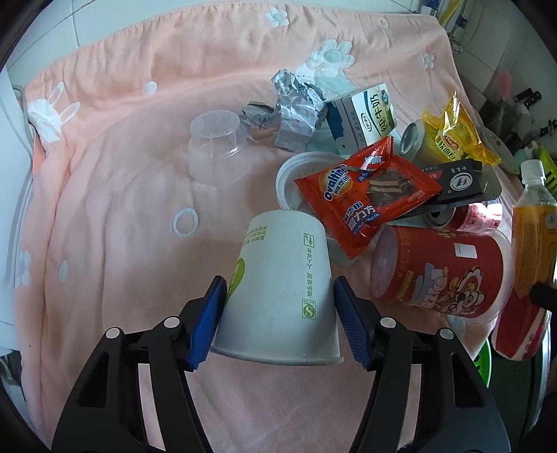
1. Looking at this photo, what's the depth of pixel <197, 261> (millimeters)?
about 154 mm
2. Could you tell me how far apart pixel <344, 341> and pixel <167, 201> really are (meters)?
about 0.19 m
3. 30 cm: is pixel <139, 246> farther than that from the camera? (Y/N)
N
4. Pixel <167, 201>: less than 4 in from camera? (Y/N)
N
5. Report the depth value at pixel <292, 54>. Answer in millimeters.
about 271 mm
